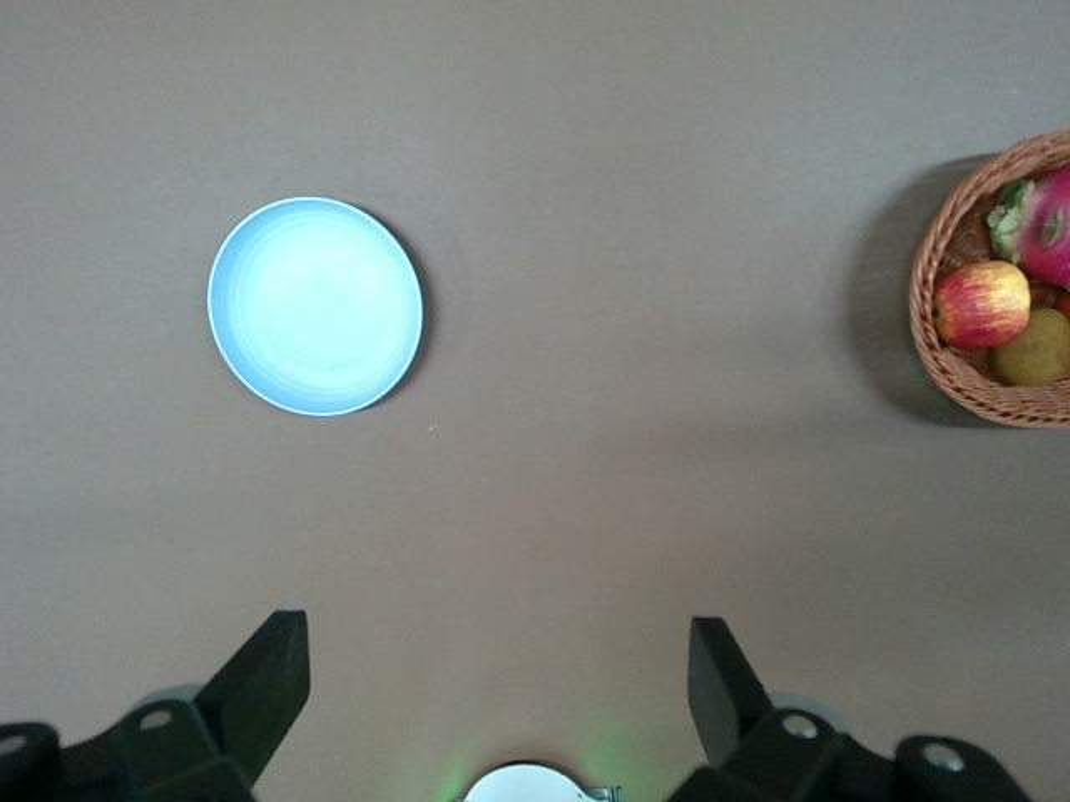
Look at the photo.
Set the gripper width for the blue plate: how wide is it? -> 0.201 meters
Between the blue plate and the apple, which is further from where the shot was taken? -> the blue plate
Roughly how far is the blue plate at (x=313, y=308) from the apple at (x=980, y=304) in the actual scene? -> 0.576 meters
